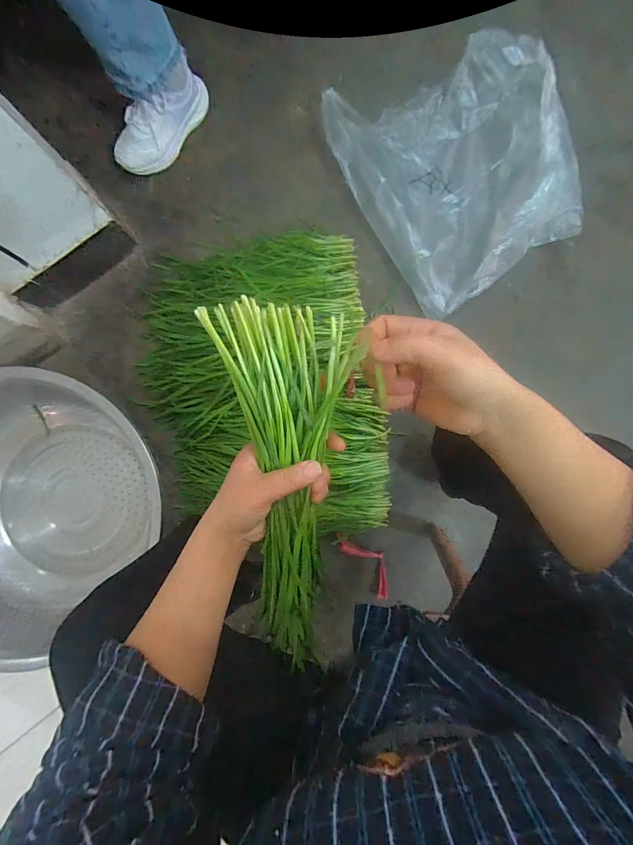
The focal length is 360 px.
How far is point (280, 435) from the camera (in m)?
0.299
